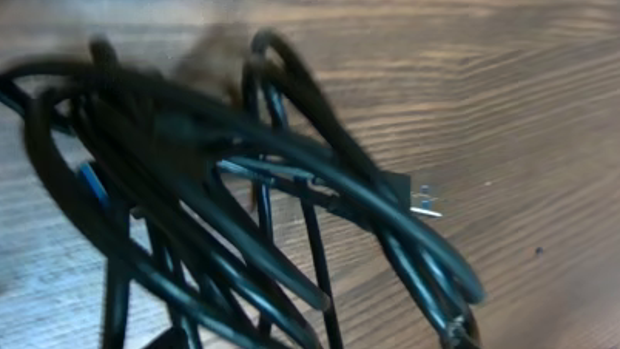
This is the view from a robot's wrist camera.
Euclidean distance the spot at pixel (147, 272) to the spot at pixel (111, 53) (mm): 77
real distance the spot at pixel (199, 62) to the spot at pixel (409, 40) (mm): 88
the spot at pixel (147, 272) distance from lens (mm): 103
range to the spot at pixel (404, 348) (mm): 281
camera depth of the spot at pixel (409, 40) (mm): 203
